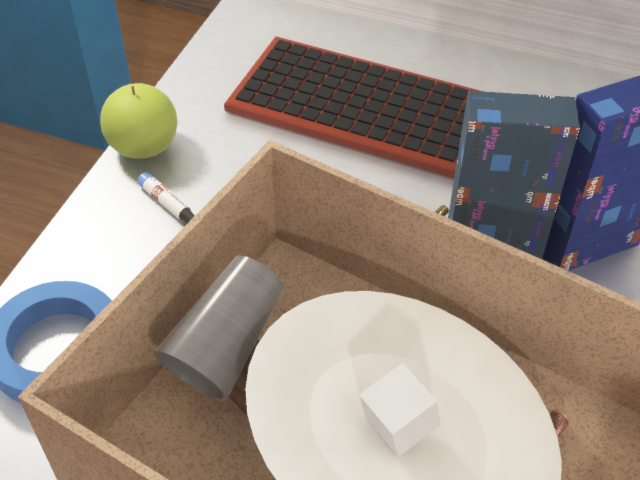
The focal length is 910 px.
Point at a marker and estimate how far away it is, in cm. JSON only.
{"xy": [165, 197], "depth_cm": 88.0}
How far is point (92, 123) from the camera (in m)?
2.10
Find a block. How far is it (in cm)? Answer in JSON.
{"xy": [400, 409], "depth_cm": 62.2}
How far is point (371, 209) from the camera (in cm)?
75.5
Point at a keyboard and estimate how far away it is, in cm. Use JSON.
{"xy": [355, 104], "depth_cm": 96.7}
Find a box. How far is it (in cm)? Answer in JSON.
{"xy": [600, 180], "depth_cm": 75.2}
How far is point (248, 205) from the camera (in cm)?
78.1
